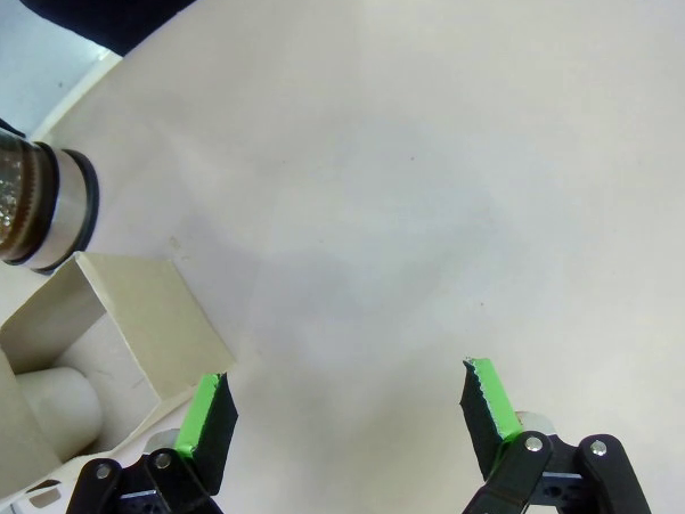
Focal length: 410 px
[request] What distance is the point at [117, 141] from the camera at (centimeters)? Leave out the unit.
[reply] 28
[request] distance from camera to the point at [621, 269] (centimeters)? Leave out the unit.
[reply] 22
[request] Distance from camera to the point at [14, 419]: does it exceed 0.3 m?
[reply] no
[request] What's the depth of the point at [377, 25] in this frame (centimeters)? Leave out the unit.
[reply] 26
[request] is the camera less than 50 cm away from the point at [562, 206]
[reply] yes
